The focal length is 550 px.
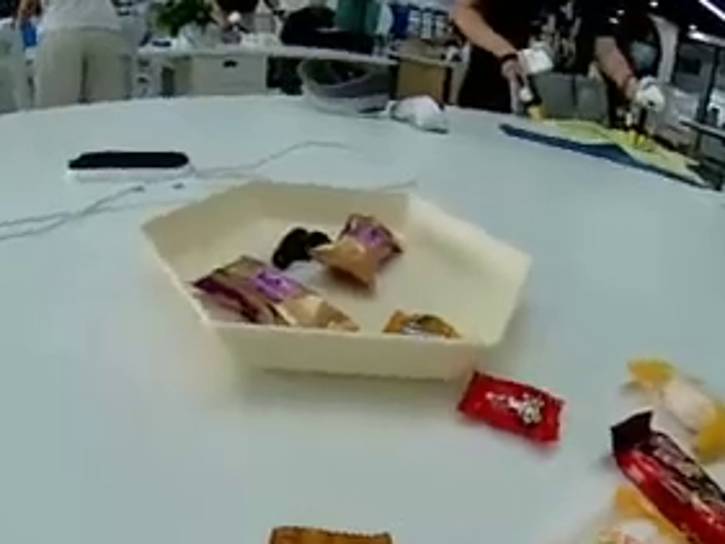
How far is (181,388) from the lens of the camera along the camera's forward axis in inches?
8.39

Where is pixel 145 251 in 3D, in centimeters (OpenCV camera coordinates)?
(-13.6, -1.6, 32.7)

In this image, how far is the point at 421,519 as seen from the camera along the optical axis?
0.557 ft

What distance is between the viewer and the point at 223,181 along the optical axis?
475mm

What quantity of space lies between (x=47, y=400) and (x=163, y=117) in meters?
0.65

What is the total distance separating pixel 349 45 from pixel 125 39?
201.9cm

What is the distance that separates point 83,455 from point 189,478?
0.04 m

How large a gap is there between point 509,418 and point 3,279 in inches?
11.32

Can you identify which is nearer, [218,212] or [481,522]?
[481,522]

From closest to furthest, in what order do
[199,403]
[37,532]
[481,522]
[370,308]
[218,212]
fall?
[37,532]
[481,522]
[199,403]
[370,308]
[218,212]

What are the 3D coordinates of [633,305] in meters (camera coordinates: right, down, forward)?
(0.199, 0.018, 0.365)

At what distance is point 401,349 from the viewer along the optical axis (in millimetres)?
220

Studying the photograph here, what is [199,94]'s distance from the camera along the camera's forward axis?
2629 millimetres

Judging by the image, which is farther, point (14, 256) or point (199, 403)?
point (14, 256)

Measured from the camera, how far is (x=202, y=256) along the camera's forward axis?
0.30 meters

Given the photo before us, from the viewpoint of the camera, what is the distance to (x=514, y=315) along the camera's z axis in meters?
0.32

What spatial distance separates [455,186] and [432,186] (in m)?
0.03

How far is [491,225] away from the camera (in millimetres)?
463

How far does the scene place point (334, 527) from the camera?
0.16m

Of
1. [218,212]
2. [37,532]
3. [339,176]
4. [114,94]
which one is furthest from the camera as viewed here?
[114,94]

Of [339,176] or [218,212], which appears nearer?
[218,212]

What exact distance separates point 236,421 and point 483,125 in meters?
0.97

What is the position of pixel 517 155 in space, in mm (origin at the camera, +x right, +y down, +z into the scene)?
(235, -180, 798)
